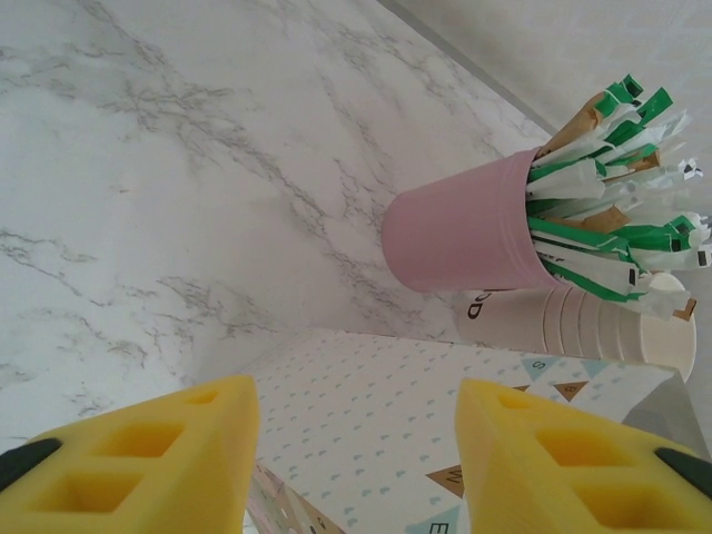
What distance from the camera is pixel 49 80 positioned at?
0.280 metres

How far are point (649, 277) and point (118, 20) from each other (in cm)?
41.2

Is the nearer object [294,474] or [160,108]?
[294,474]

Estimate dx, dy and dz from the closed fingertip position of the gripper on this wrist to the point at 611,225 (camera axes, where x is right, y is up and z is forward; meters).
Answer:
(0.142, 0.052, 0.144)

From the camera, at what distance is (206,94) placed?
33.6 centimetres

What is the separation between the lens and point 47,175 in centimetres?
27.5

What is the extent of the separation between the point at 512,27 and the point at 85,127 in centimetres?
43.5

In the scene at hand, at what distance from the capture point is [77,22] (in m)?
0.291

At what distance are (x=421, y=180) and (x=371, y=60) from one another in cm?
12.9

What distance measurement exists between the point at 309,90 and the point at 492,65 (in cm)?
26.8

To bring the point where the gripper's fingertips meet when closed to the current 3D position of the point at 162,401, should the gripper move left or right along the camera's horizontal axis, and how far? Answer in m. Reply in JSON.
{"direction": "left", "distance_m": 0.036}

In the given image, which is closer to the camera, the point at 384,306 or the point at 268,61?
the point at 268,61

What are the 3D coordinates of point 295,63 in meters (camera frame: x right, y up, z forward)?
(-0.052, 0.179, 0.382)

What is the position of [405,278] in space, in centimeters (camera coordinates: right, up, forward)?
(5.0, -1.2, 41.9)

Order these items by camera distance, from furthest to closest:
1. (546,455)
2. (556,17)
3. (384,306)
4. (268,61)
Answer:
(556,17)
(384,306)
(268,61)
(546,455)

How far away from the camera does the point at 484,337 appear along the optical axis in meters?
0.434

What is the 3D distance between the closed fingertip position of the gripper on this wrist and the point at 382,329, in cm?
31.9

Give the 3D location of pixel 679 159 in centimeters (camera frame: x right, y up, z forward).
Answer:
(22.2, 7.3, 29.3)

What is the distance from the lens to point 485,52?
0.516m

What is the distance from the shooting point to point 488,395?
0.080 m

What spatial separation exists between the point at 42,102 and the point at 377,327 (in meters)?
0.306

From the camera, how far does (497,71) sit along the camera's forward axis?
0.536 metres

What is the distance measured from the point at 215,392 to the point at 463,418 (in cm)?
5.0

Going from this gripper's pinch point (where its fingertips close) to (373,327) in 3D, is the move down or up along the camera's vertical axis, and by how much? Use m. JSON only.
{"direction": "down", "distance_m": 0.028}

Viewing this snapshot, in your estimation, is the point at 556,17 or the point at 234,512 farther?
the point at 556,17

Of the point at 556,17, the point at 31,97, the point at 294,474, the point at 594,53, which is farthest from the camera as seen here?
the point at 594,53

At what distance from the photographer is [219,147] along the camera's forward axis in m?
0.339
